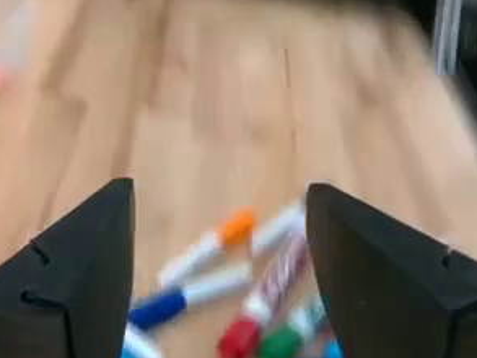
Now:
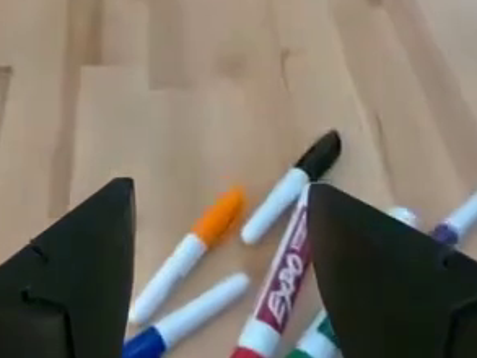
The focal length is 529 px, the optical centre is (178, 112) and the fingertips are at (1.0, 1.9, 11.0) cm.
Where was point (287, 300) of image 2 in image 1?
[281, 291]
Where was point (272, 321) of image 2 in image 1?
[269, 303]
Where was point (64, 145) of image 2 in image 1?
[121, 163]
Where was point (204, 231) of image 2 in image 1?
[222, 234]
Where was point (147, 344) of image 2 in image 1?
[173, 298]
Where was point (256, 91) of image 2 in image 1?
[273, 154]
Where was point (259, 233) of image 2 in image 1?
[264, 243]
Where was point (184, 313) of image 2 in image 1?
[204, 286]
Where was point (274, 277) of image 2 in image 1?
[274, 274]
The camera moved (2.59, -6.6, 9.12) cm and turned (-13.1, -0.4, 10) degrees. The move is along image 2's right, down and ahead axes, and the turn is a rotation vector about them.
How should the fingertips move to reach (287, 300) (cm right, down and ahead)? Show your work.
In image 1: (281, 291)
Lens distortion: small
Without the rotation = (281, 291) rotated by (13.1, 0.4, -10) degrees = (298, 145)
Disparity in y = 145 - 300 = -155 px
Pixels from centre = 145 - 112 = 33 px
Depth = (focal length * move down - pixels from centre * move ahead) / disparity = (529 * (-6.6) - 33 * 9.12) / (-155) = (-3491.4 - 300.96) / (-155) = -3792.36 / (-155) = 24.5 cm
Right of the camera = (x - centre x) * depth / focal length = (287 - 178) * 24.5 / 529 = 5.0 cm
Down from the camera = (y - centre y) * depth / focal length = (300 - 112) * 24.5 / 529 = 8.7 cm
From the fingertips = (right, down, depth) - fingertips = (5.0, 8.7, 24.5) - (1.0, 1.9, 11.0) = (4.0, 6.8, 13.5) cm
Between the fingers? no
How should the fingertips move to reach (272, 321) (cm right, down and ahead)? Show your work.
In image 1: (269, 303)
Lens distortion: small
Without the rotation = (269, 303) rotated by (13.1, 0.4, -10) degrees = (288, 158)
Disparity in y = 158 - 321 = -163 px
Pixels from centre = 158 - 112 = 46 px
Depth = (focal length * move down - pixels from centre * move ahead) / disparity = (529 * (-6.6) - 46 * 9.12) / (-163) = (-3491.4 - 419.52) / (-163) = -3910.92 / (-163) = 24.0 cm
Right of the camera = (x - centre x) * depth / focal length = (272 - 178) * 24.0 / 529 = 4.3 cm
Down from the camera = (y - centre y) * depth / focal length = (321 - 112) * 24.0 / 529 = 9.5 cm
From the fingertips = (right, down, depth) - fingertips = (4.3, 9.5, 24.0) - (1.0, 1.9, 11.0) = (3.3, 7.6, 13.0) cm
Between the fingers? no
